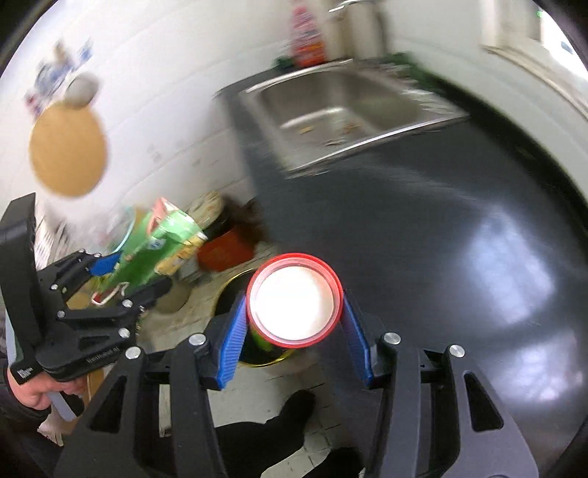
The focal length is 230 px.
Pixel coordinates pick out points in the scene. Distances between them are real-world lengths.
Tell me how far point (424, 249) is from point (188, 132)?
0.967 m

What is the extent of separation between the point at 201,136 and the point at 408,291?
0.975m

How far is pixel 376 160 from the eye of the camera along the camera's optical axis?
11.63 inches

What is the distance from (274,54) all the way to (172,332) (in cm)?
145.1

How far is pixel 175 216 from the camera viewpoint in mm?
151

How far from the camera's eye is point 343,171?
0.976 ft

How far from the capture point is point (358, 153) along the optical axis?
311mm

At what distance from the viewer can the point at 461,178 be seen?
0.802 feet

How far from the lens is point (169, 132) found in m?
0.767

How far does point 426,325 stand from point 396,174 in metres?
0.197

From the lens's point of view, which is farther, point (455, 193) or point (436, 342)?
point (455, 193)

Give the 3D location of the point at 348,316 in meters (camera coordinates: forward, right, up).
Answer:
(0.098, 0.024, -0.034)

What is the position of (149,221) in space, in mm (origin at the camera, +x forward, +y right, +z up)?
(173, -132, 19)

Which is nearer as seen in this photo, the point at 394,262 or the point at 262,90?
the point at 394,262

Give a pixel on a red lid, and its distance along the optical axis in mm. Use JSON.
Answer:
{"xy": [294, 300], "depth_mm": 110}

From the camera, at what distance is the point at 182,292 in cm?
110.7

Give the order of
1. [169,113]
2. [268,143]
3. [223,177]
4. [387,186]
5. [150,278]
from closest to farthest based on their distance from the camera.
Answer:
[150,278], [387,186], [268,143], [169,113], [223,177]

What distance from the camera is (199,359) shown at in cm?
6.8
